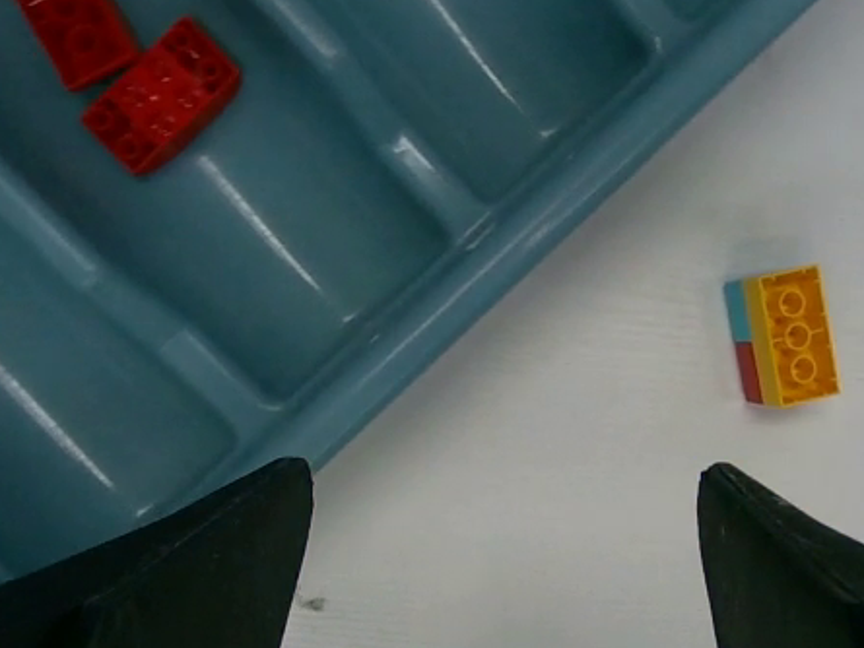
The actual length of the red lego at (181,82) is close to 0.06 metres.
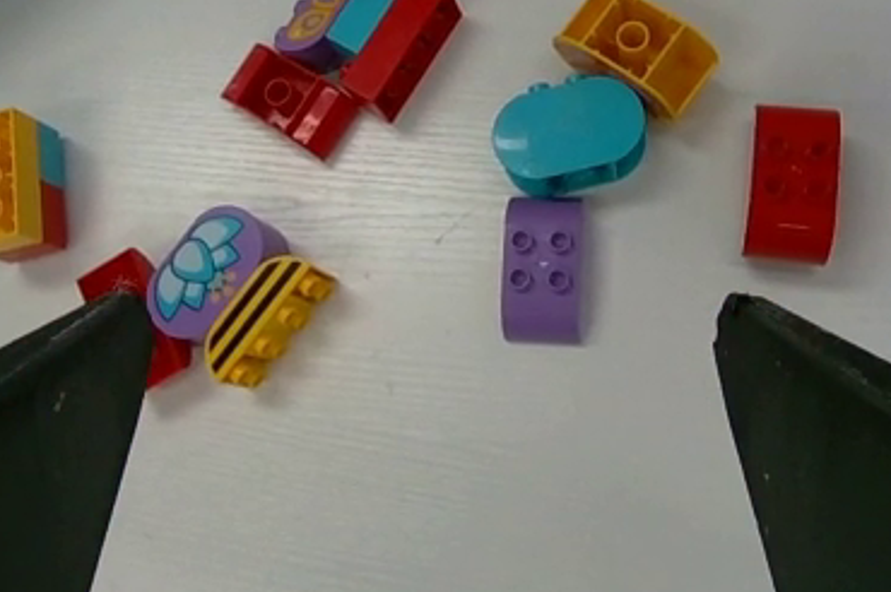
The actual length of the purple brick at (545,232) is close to 0.06 metres.
